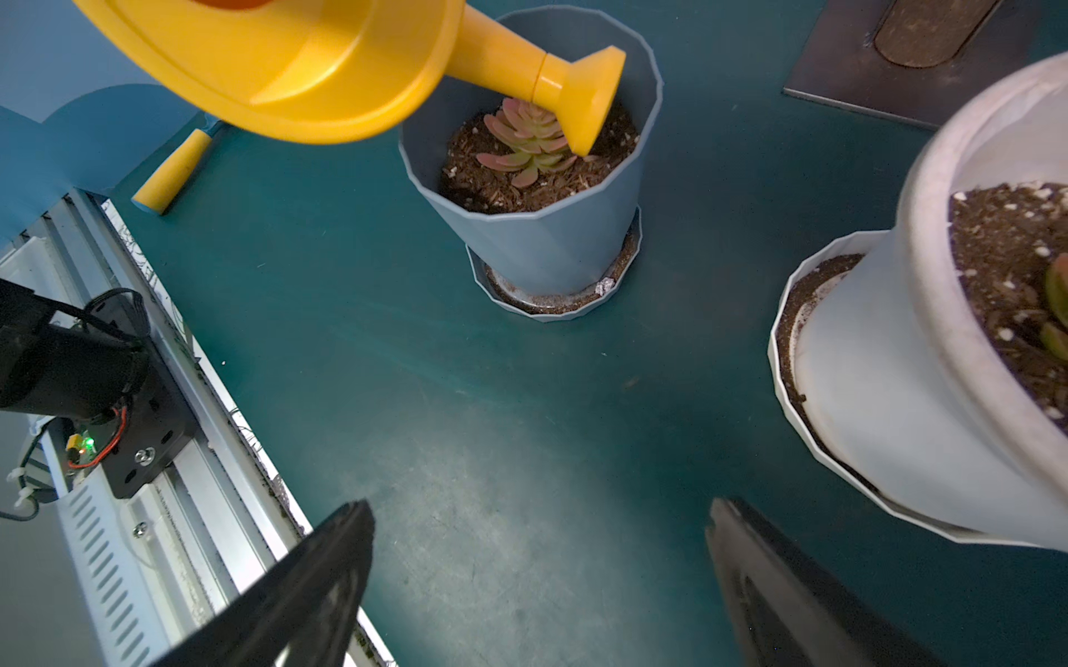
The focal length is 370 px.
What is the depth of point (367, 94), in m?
0.12
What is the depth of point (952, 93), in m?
0.29
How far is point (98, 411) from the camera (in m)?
0.31
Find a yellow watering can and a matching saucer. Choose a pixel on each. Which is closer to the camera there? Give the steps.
Yellow watering can: at (301, 63), depth ≈ 10.9 cm
Matching saucer: at (555, 303), depth ≈ 28.5 cm
Compare the depths: 10.9 < 28.5
Closer to the camera: yellow watering can
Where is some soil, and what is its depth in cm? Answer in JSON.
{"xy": [497, 188], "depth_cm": 23.3}
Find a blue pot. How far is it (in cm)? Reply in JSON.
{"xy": [548, 242], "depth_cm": 19.2}
